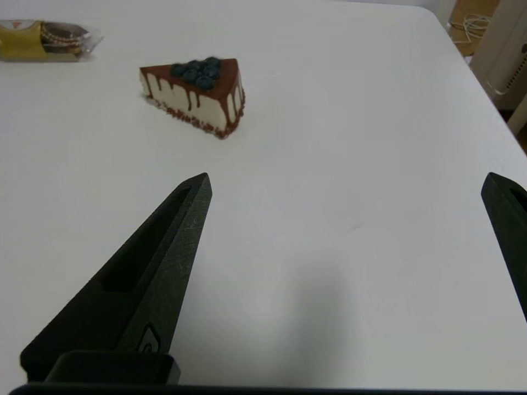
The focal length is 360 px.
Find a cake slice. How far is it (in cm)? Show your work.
Pixel: (193, 88)
Endpoints: (188, 63), (198, 127)
Size in pixels = √((198 - 188)² + (127 - 63)²) = 65 px
Physical size ≈ 5.8 cm
Distance = focal length × physical size / size in pixels = 360 × 5.8 / 65 = 32.1 cm
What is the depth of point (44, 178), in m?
0.29
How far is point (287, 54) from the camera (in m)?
0.45
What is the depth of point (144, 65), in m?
0.40
